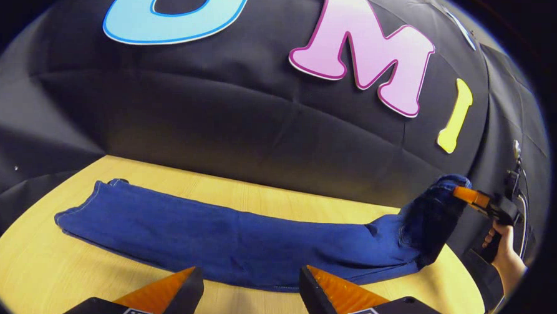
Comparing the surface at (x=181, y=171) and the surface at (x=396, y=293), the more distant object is the surface at (x=181, y=171).
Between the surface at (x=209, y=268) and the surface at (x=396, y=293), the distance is 378 mm.
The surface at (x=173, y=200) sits 346 mm from the camera.
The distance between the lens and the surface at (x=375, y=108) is 423 mm.
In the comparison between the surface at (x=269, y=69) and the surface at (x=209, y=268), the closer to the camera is the surface at (x=209, y=268).
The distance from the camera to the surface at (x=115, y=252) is 187 mm.
